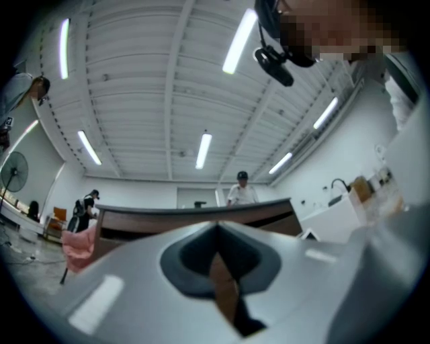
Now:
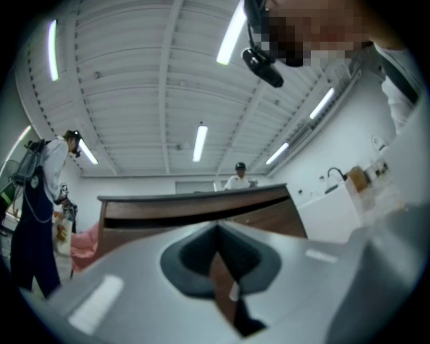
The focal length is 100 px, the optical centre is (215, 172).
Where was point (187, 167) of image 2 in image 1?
[190, 174]
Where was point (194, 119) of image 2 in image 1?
[199, 127]
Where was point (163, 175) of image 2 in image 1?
[165, 180]
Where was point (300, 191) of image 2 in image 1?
[303, 202]
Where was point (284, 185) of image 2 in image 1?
[288, 199]
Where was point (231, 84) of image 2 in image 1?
[236, 93]
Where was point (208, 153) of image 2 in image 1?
[211, 161]
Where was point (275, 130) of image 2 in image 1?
[278, 140]
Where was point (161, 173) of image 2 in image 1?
[164, 178]
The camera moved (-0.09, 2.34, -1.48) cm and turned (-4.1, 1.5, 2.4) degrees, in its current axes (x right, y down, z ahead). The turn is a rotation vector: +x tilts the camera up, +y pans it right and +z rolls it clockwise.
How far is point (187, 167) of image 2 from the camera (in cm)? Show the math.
In image 1: (190, 174)
Lens distortion: small
With the camera's turn undone = (190, 174) rotated by (4.1, -1.5, -2.4) degrees = (187, 168)
Parallax in y = 168 - 167 = 1 px, too small to triangulate
Depth ≈ 367.5 cm
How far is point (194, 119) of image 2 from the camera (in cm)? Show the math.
In image 1: (199, 127)
Lens distortion: small
With the camera's turn undone = (199, 127) rotated by (4.1, -1.5, -2.4) degrees = (194, 119)
Parallax in x = 194 - 194 = 0 px, too small to triangulate
Depth ≈ 216.4 cm
